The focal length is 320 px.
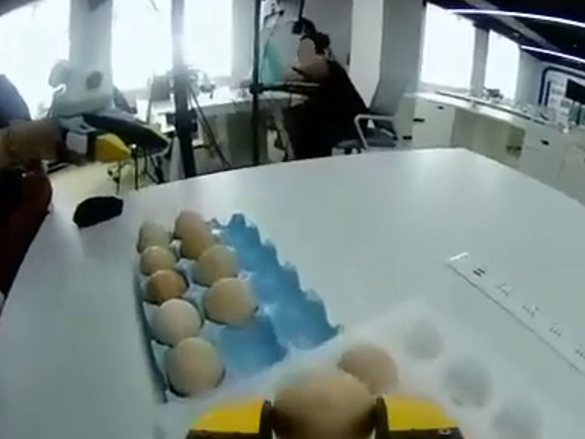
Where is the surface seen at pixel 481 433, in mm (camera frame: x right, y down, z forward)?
(115, 132, 138)

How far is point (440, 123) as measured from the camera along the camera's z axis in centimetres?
283.9

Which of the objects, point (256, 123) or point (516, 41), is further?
point (516, 41)

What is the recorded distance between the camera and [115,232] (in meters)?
0.442

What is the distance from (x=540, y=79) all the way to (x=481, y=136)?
5.092 m

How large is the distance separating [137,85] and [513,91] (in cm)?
724.0

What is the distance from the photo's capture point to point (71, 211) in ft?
1.733

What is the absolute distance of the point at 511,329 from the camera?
25.4 cm

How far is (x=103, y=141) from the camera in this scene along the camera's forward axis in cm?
29.9

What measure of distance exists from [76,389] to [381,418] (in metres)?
0.258

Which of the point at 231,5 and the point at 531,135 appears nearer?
the point at 531,135

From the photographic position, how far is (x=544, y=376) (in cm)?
19.5

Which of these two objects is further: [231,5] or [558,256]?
[231,5]

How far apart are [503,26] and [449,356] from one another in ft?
24.622

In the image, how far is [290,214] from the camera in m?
0.481

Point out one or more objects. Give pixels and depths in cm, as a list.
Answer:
- blue egg tray (275, 286): 29.4 cm
- brown egg (323, 414): 9.0 cm
- power strip (547, 329): 24.5 cm
- white tray (502, 407): 15.3 cm
- white desk (441, 226): 45.1 cm

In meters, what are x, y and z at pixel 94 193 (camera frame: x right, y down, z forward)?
(-1.840, -0.285, 2.545)

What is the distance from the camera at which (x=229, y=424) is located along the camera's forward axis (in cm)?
7.9
